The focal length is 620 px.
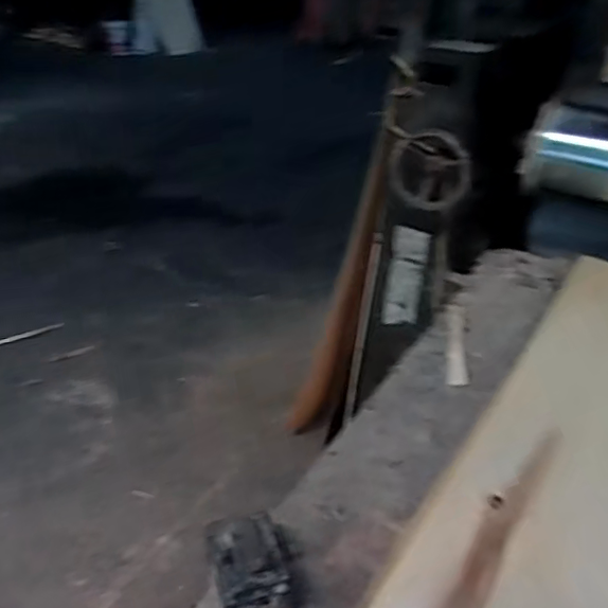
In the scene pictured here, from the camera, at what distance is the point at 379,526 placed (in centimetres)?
76.5

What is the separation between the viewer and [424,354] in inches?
41.83

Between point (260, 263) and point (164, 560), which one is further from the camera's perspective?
point (260, 263)

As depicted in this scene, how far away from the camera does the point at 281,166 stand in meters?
2.425

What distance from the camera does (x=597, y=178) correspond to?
1375mm

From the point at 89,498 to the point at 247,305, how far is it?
993mm

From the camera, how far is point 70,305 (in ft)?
8.018

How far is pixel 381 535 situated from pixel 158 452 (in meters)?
1.161

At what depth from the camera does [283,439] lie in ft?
6.271

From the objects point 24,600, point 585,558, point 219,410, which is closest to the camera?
point 585,558

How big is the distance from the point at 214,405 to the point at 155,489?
0.363 metres

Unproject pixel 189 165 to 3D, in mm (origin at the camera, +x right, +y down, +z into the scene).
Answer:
(-488, -587, 2649)

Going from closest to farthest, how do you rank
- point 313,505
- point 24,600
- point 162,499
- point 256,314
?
1. point 313,505
2. point 24,600
3. point 162,499
4. point 256,314

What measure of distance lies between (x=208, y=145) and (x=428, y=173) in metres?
1.604

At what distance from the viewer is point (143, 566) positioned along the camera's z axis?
1.496m

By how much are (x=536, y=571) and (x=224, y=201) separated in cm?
206.4

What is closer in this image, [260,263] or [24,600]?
[24,600]

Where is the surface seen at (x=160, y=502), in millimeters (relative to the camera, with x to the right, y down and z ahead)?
(-384, 531, 1655)

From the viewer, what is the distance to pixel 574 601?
2.174 ft

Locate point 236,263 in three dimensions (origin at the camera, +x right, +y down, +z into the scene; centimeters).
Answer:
(-26.6, -16.1, 246.1)

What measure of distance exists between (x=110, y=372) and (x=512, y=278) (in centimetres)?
140.2

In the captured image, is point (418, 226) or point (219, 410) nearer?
point (418, 226)

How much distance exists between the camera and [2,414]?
1858mm
